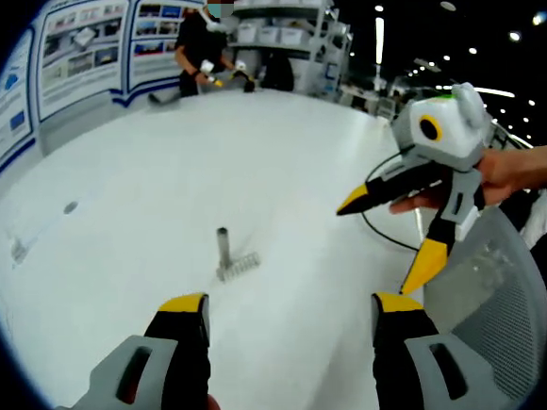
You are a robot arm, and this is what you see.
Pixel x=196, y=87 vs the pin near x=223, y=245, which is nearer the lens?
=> the pin near x=223, y=245
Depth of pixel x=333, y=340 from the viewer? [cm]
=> About 16.5 cm from the camera.
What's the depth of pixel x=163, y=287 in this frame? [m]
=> Pixel x=163, y=287 sits about 0.189 m away.
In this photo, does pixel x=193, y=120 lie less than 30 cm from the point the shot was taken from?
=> no
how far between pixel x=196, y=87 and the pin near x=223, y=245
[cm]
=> They're about 131.0 cm apart.
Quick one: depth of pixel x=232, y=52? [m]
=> Close to 2.306 m.
